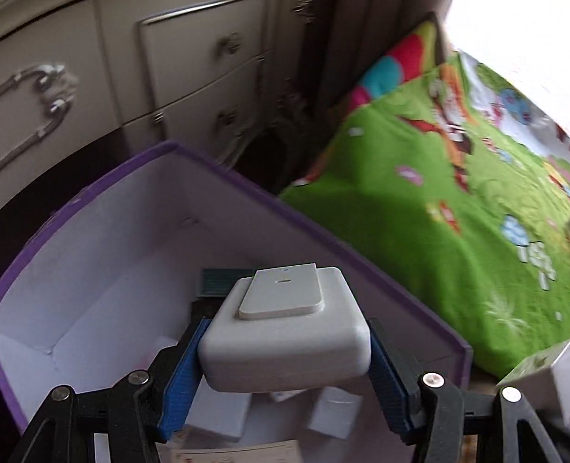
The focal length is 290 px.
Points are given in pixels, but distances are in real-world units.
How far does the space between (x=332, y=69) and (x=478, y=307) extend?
45.6 cm

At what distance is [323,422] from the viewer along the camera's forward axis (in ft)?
0.61

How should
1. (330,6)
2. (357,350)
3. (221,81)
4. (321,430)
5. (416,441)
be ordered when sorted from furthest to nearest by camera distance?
1. (330,6)
2. (221,81)
3. (321,430)
4. (357,350)
5. (416,441)

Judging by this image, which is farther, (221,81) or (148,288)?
(221,81)

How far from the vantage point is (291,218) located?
20.5 cm

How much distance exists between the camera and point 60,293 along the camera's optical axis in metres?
0.20

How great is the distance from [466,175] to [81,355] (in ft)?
1.50

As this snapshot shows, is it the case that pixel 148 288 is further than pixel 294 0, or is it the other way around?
pixel 294 0

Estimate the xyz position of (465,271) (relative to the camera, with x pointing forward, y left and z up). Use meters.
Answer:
(0.187, -0.137, -0.028)

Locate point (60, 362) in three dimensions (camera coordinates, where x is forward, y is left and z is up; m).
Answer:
(0.205, 0.230, -0.131)

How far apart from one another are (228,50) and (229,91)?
0.246ft

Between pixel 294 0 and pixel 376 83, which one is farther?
pixel 294 0

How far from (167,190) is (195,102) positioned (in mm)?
126

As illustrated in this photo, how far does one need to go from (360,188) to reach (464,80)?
0.42 meters

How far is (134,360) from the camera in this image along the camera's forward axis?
0.23 m

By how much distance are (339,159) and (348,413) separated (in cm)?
20.1

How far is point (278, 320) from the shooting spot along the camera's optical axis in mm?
102

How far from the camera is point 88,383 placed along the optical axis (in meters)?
0.20

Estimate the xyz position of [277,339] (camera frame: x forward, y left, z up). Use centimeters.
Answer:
(9.1, 0.3, -3.6)

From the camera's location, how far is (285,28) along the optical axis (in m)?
0.38

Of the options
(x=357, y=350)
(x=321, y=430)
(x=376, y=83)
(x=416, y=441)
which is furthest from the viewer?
(x=376, y=83)

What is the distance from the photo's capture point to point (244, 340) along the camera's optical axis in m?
0.09

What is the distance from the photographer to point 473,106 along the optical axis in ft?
1.36
